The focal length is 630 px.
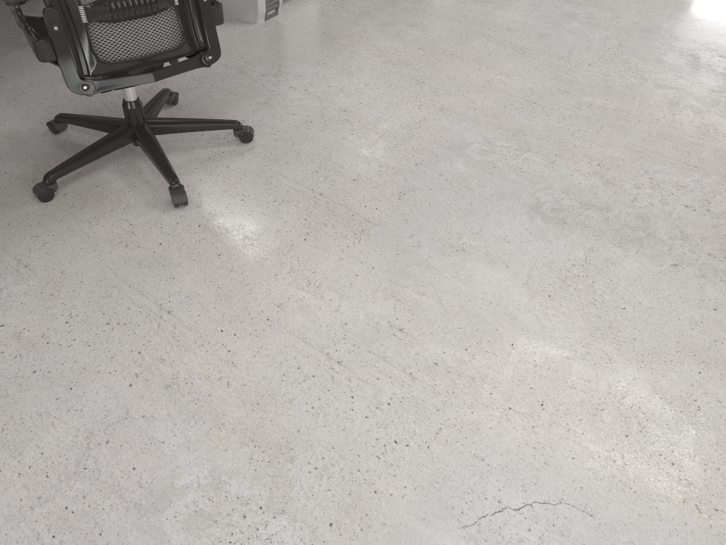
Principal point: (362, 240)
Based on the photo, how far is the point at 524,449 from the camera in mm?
1447

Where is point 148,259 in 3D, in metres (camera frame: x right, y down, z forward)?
(-0.65, 0.06, 1.90)

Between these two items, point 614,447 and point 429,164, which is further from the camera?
point 429,164

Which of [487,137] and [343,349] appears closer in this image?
[343,349]

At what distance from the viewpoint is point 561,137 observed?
253 centimetres

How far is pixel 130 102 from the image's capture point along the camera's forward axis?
2.19 m

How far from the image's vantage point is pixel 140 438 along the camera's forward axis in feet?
4.72

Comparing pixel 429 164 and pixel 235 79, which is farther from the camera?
pixel 235 79

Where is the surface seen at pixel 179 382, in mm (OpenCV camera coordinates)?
(-455, 353, 1559)

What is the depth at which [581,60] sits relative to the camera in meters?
3.11

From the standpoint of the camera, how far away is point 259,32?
3.25 metres

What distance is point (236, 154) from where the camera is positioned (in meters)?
2.36

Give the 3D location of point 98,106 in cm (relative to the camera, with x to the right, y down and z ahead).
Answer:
(-110, -56, 261)

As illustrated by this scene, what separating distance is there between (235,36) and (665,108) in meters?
2.08

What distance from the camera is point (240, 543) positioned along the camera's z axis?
49.8 inches

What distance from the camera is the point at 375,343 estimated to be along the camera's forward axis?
1.68 m

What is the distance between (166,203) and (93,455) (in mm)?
939

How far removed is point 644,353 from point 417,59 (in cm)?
188

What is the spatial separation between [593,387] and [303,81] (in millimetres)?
1861

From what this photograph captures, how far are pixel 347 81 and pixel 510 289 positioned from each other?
1.41 meters

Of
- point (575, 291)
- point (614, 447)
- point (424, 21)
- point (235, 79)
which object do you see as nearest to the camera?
point (614, 447)

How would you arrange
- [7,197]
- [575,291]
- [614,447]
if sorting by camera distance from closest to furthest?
[614,447] < [575,291] < [7,197]

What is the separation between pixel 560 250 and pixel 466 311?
43 centimetres
